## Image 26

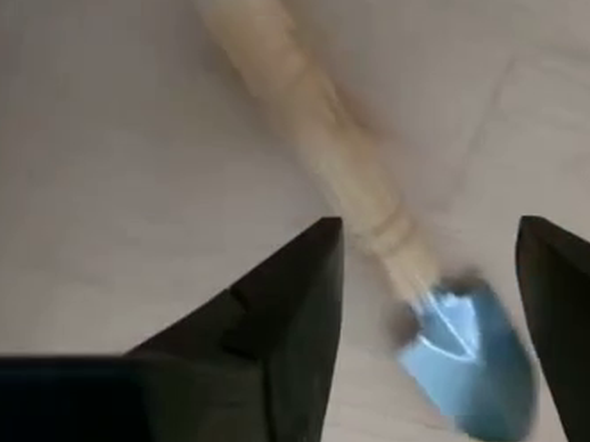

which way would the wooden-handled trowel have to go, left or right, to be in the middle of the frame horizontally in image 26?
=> Left
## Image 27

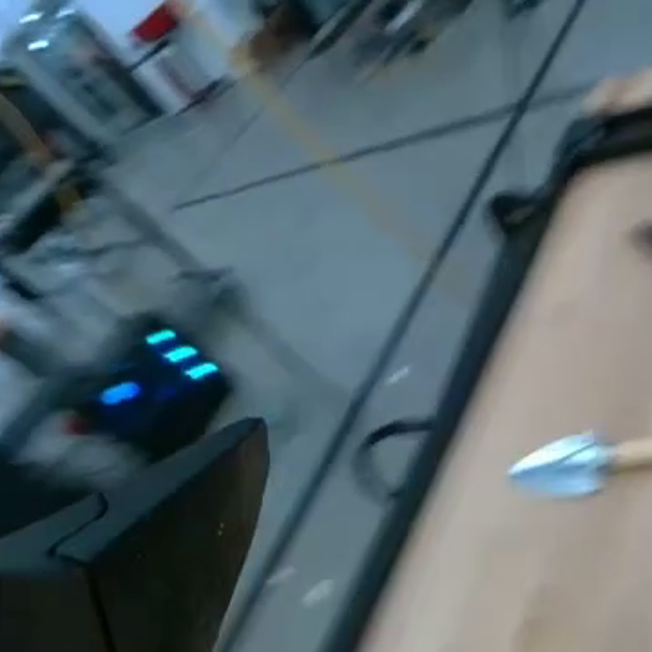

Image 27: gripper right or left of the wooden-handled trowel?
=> Left
